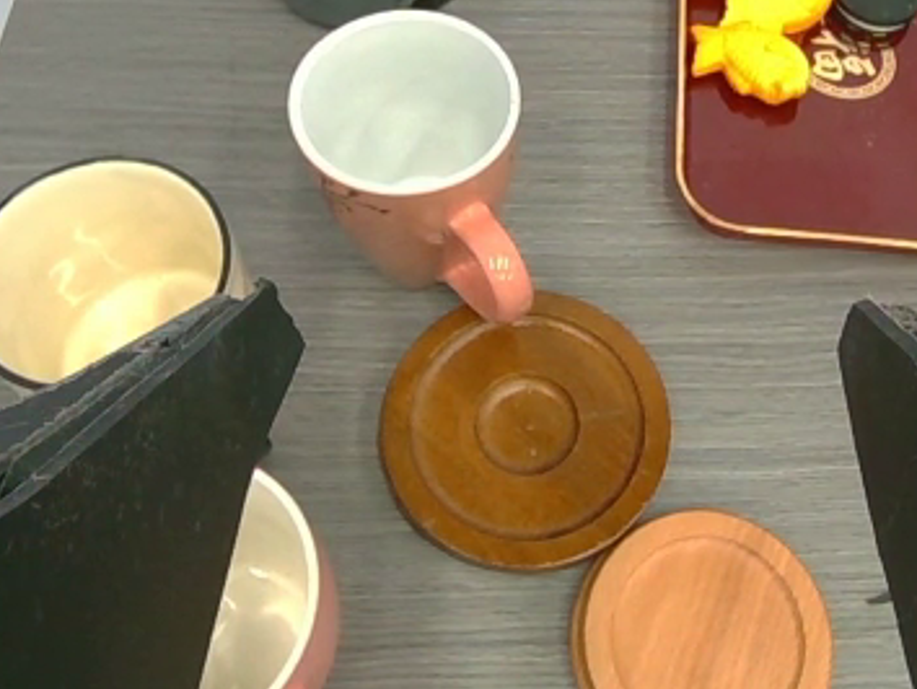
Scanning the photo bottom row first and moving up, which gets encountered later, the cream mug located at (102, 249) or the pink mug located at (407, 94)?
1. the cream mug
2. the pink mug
2.
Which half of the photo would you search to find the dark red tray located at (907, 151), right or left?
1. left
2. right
2.
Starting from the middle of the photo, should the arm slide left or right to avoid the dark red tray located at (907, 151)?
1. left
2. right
1.
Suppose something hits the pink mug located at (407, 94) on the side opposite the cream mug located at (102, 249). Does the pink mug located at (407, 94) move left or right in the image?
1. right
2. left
2.
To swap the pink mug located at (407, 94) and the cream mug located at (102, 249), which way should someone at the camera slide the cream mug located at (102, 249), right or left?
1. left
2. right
2.
